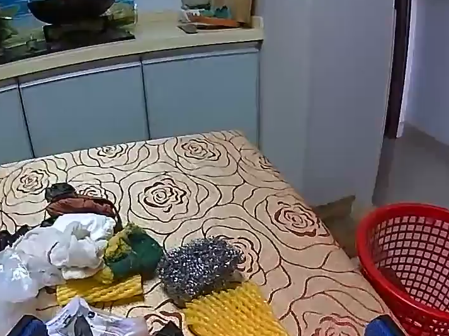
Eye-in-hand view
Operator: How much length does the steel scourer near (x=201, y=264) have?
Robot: 7.3 cm
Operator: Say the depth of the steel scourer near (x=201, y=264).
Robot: 32.1 cm
